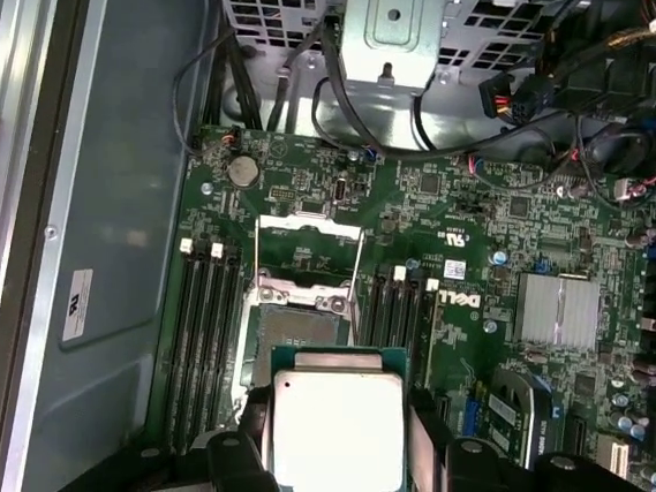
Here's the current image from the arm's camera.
<question>I'm curious how wide the silver heat sink is. Answer in mm. No need to be exact.</question>
<answer>~47 mm</answer>
<question>What's the z-distance of the cpu cover from the camera (mm)? No need to be exact.</question>
<answer>~303 mm</answer>
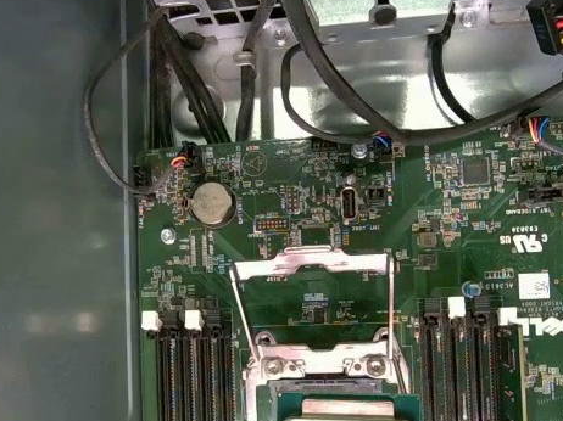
<question>I'm curious how wide the coin battery is. Answer in mm. No need to be exact.</question>
<answer>~24 mm</answer>
<question>What's the z-distance of the coin battery from the camera (mm)? No need to be exact.</question>
<answer>~229 mm</answer>
